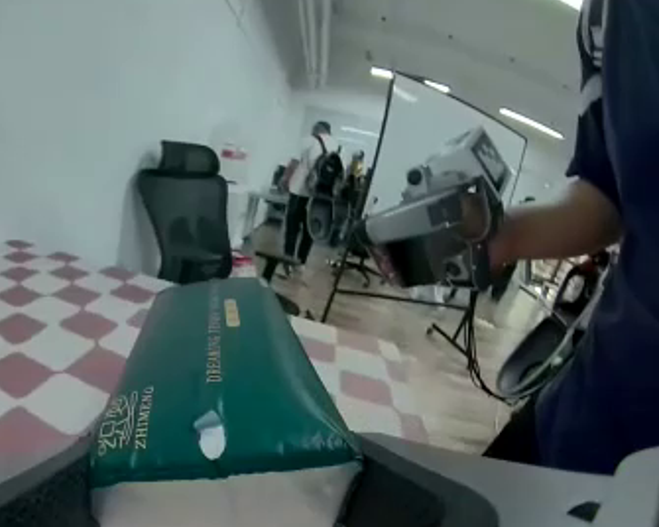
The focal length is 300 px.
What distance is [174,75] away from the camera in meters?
1.22

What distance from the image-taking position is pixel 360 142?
201.42 inches

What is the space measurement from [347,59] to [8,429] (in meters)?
5.83

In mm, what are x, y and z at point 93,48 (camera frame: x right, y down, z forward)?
(-692, -753, 657)

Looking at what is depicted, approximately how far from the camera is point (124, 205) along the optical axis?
104.4cm

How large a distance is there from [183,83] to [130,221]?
2.731ft

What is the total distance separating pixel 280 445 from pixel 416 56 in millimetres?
5644

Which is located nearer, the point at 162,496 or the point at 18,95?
the point at 162,496

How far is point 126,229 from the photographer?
1.09m

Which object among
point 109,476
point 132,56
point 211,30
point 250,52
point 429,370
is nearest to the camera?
point 109,476

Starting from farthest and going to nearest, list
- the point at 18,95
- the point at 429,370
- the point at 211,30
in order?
the point at 429,370 → the point at 211,30 → the point at 18,95

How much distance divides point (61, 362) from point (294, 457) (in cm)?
38.3

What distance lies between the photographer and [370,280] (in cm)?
346.3

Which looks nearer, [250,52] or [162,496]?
[162,496]

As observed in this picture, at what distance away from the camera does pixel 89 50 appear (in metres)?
0.64

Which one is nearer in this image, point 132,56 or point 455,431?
point 132,56

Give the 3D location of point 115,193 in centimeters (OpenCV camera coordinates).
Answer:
(-82.6, -30.6, 96.1)

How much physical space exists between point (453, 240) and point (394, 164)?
4.791ft

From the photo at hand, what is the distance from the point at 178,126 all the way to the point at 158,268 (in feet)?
2.64

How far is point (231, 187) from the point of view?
1927 mm

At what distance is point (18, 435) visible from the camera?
149mm

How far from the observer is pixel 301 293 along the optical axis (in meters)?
2.64

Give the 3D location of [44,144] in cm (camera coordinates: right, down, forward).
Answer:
(-76.8, -37.8, 55.9)
